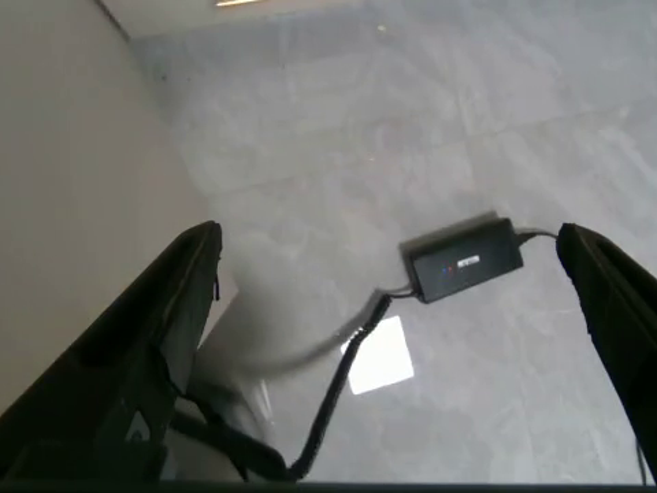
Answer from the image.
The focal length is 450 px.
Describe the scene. The camera looks down at a grey tiled floor between two dark gripper jaws. A black rectangular device with cables at both ends lies on the floor near a white square. A pale, plain surface fills the left side of the view.
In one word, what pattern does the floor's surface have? Tiled
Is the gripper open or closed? The gripper is open, with its jaws spread wide apart.
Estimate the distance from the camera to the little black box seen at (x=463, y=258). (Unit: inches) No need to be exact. 32
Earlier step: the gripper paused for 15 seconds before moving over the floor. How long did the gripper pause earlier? It paused for 15 seconds.
